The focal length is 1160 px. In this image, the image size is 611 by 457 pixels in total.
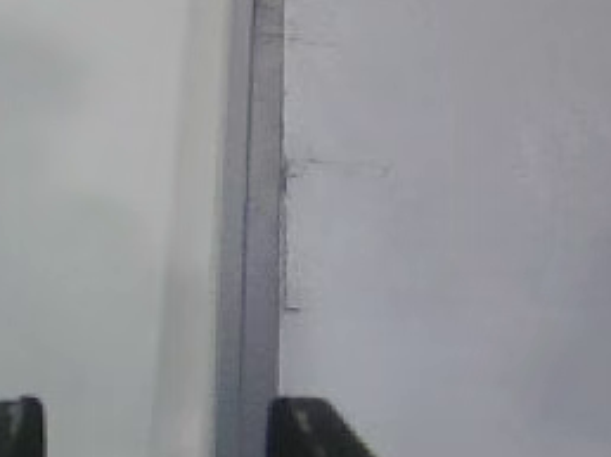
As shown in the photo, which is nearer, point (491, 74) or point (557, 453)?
point (557, 453)

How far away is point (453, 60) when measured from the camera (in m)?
0.382

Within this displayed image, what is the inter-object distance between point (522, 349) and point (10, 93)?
0.170 m

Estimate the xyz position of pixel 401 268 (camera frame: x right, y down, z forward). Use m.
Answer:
(0.027, 0.011, 0.339)

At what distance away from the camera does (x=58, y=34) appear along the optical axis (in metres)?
0.372

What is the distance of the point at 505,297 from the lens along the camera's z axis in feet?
1.113

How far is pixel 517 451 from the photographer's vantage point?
316 millimetres

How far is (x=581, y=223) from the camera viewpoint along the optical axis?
0.356 meters

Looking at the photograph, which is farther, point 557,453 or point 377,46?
point 377,46

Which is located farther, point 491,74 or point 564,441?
point 491,74

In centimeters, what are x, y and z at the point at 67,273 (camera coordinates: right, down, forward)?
(-6.8, 1.3, 32.7)

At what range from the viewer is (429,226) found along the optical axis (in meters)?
0.348

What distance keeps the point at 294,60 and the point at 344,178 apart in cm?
4.6

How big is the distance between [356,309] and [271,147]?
5.8cm

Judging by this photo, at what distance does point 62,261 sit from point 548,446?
13.9 cm

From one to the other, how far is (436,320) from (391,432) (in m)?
0.036

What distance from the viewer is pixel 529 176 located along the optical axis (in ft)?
1.188

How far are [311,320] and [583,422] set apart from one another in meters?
0.074

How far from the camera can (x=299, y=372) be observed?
31.7cm

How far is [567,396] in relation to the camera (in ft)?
1.071

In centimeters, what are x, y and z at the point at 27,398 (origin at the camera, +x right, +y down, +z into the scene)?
(-7.3, 4.5, 30.1)
